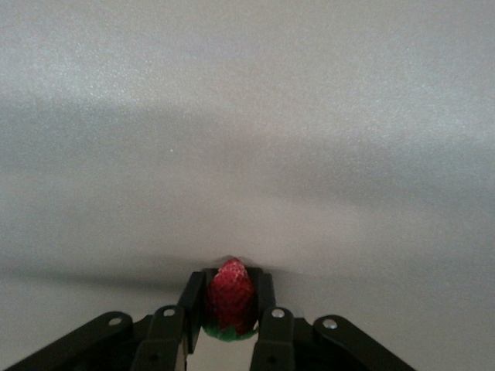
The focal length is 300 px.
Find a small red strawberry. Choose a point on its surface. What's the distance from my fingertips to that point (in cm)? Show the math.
Where the fingertips would meet: at (231, 302), depth ≈ 16.4 cm
Small red strawberry: at (230, 309), depth ≈ 13.6 cm
Ahead = object depth - fingertip depth = 13.6 - 16.4 = -2.8 cm
Right of the fingertips ≈ 0.2 cm
Down from the fingertips ≈ -0.7 cm
Total distance = √(ahead² + right² + down²) = √((-2.8)² + 0.2² + (-0.7)²) = 2.9 cm
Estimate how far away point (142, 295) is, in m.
0.16
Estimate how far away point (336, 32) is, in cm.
13.3
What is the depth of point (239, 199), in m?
0.15
